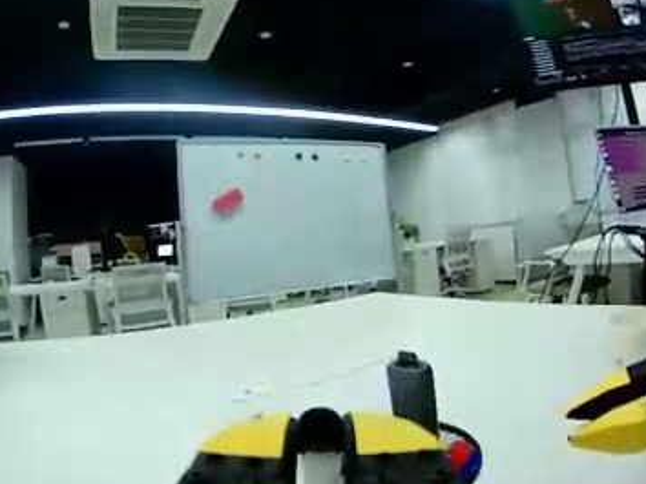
### Can the hand, opened 1 ft, get around the whiteboard near column 311, row 221? Answer yes or no.
no

